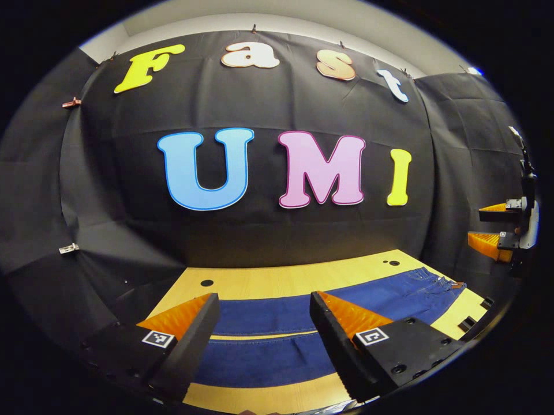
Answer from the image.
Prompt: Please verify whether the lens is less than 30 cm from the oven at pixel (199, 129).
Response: Not in this picture.

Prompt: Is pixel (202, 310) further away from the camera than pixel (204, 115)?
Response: No.

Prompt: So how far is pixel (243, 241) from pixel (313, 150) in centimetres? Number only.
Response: 43.3

